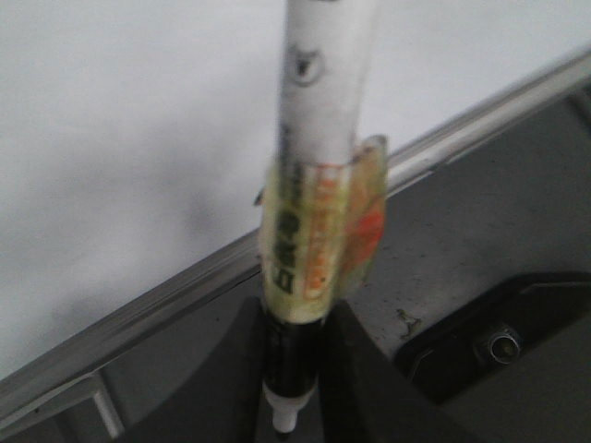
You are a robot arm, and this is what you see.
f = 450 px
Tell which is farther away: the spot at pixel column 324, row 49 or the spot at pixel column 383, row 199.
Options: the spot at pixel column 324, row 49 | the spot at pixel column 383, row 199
the spot at pixel column 383, row 199
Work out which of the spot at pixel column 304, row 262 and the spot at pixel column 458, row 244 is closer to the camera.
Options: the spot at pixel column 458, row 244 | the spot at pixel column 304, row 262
the spot at pixel column 304, row 262
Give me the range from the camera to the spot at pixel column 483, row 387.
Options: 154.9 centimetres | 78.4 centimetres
78.4 centimetres
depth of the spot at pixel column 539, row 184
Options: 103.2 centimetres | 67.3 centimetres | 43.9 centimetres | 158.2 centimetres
103.2 centimetres
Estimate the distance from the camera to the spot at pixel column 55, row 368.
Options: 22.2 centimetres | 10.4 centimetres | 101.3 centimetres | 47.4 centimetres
22.2 centimetres
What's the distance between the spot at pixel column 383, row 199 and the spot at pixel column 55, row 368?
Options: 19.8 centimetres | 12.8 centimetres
19.8 centimetres
